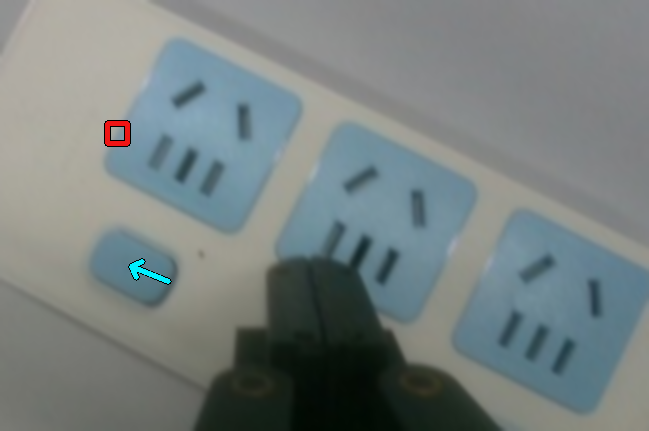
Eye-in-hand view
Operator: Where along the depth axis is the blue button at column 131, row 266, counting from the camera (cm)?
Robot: About 11.0cm
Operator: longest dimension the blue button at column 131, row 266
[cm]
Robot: About 1.8cm
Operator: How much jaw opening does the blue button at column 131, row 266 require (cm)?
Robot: About 1.2cm
